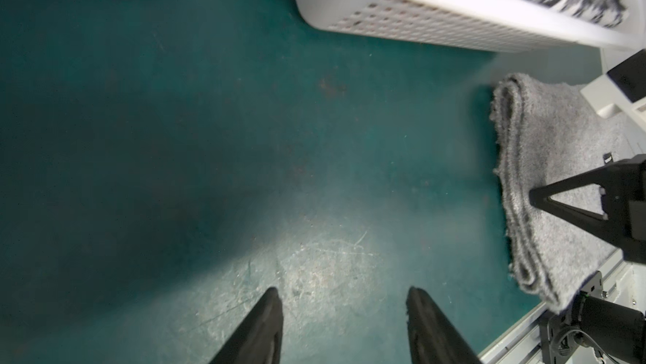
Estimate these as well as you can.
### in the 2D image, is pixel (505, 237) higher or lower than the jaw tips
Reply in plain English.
Pixel (505, 237) is higher in the 2D image.

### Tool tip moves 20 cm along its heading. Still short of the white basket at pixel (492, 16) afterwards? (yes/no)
no

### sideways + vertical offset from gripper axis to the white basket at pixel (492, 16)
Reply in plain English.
It's 6.5 cm right and 9.5 cm up.

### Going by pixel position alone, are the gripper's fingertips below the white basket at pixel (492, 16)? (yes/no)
Yes.

